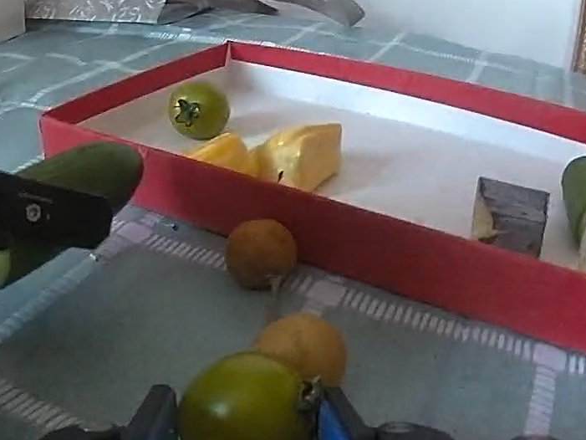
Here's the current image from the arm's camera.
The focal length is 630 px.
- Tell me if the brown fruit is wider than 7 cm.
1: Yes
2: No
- 2
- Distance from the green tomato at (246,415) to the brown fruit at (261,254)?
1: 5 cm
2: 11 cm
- 2
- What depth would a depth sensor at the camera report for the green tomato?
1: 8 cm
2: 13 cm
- 2
